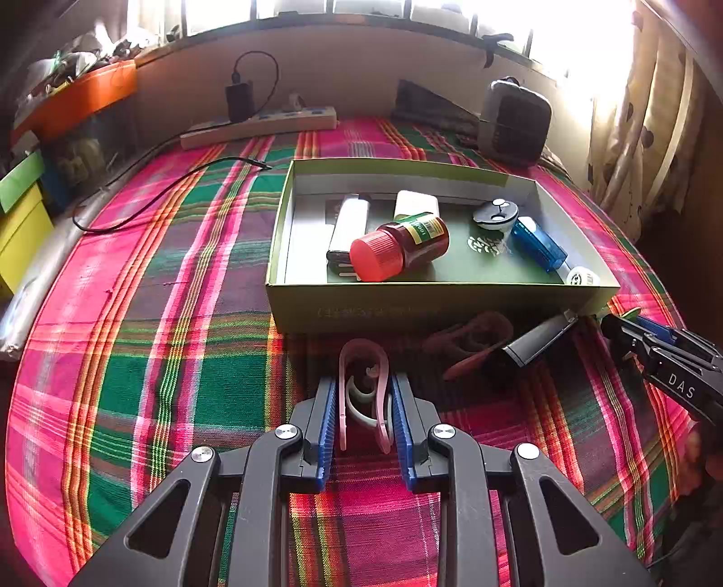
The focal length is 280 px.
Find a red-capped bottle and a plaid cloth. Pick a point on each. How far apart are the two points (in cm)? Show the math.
Red-capped bottle: pixel (407, 243), depth ≈ 14.7 cm
Plaid cloth: pixel (157, 351), depth ≈ 12.9 cm
Difference across the image ≈ 15.6 cm
Depth difference = 14.7 - 12.9 = 1.8 cm
Total distance = sqrt(difference across the image^2 + depth difference^2) = sqrt(15.6^2 + 1.8^2) = 15.7 cm
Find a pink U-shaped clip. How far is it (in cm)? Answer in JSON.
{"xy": [357, 347], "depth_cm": 12.4}
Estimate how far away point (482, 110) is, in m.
0.308
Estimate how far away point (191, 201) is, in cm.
22.3
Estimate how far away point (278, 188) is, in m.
0.235
